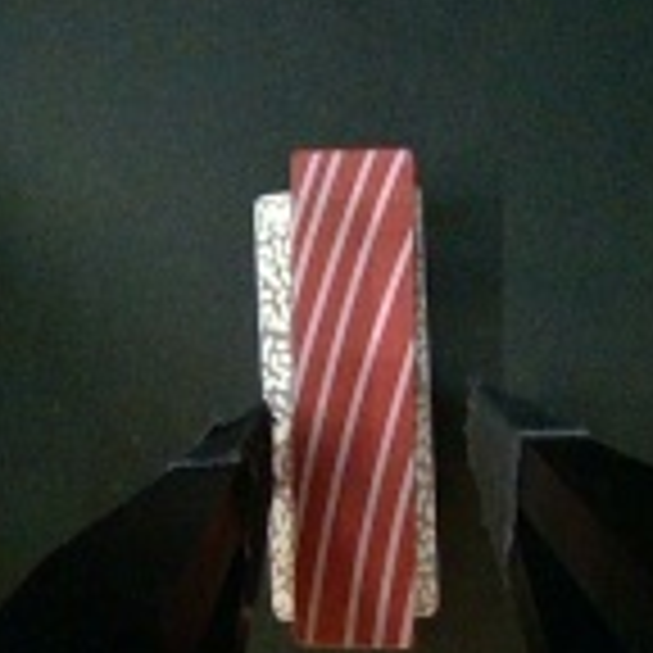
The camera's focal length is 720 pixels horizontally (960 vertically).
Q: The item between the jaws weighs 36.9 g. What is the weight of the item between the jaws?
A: 36.9 g
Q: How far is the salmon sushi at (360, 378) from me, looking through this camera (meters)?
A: 0.134
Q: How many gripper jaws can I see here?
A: Two
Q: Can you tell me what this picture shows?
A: A long red piece with pale diagonal stripes sits on a white, dark-speckled base, looking like a piece of sushi, with dark gripper jaws on either side against a dark surface.
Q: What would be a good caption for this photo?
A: A sushi-like striped item between the jaws of a dark gripper.
